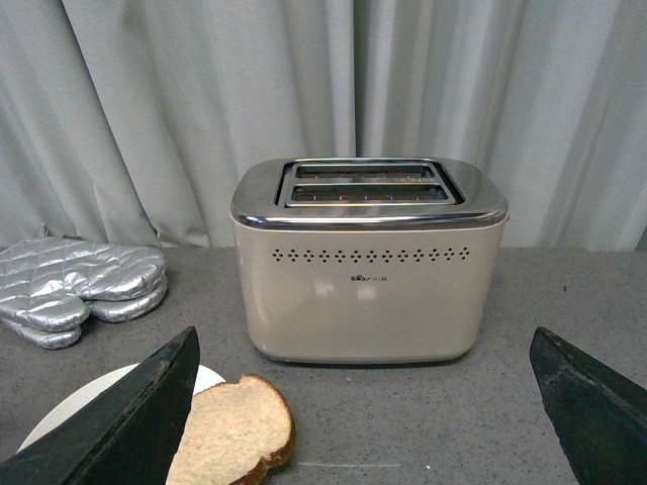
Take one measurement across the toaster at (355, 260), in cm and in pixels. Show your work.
Real span: about 23.1 cm
Opposite edges: (238, 260), (494, 260)
Apparent span = 494 - 238 = 256 px
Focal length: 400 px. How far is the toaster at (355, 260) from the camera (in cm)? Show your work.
Distance from the camera = focal length * real span / apparent span = 400 * 23.1 / 256 = 36.1 cm
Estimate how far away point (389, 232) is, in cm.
32.9
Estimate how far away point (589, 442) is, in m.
0.080
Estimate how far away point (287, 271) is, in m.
0.353
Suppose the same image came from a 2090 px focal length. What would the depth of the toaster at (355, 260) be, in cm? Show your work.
Distance from the camera = focal length * real span / apparent span = 2090 * 23.1 / 256 = 188.6 cm
